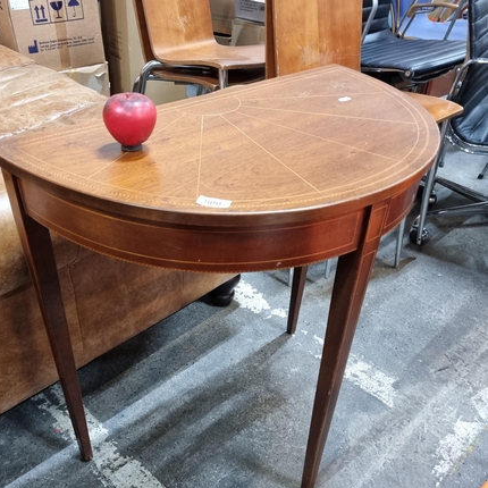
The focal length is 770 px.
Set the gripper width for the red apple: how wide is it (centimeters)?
9.2
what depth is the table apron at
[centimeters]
114.9
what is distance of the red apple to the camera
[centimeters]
122.1
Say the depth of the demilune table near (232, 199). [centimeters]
114.3
